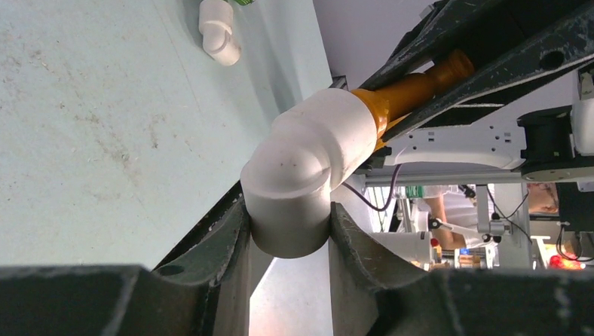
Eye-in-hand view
camera-to-point (292, 99) distance (centimetres) = 56.7
point (100, 222) camera distance (centimetres) = 26.1
point (236, 67) range from camera (centimetres) = 43.2
estimated depth of point (370, 193) (centimetres) = 96.7
estimated 3D distance, point (236, 67) to point (370, 193) (centimetres) = 64.9
greater camera distance (point (232, 99), point (78, 171)) = point (232, 99)
point (407, 56) depth value (centimetres) = 15.8
direct distance point (232, 99)–point (292, 99) (centimetres) = 16.6
